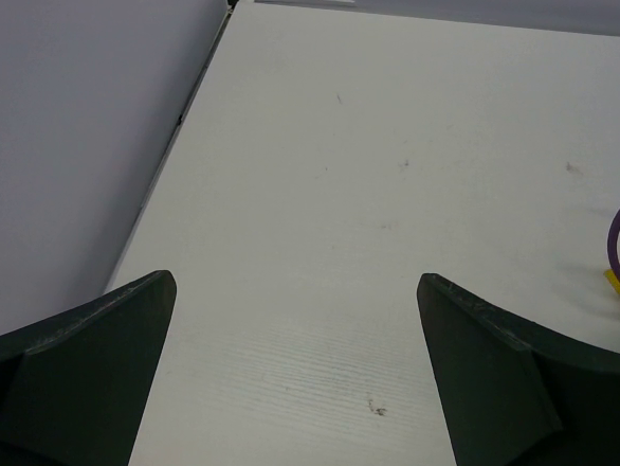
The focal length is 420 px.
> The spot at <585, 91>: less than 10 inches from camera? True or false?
False
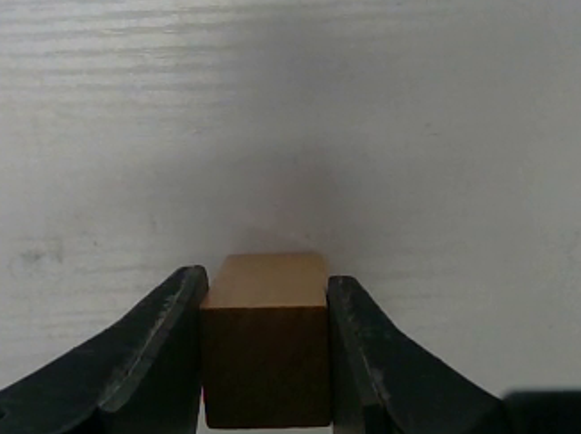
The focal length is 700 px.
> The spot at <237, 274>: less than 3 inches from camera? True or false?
False
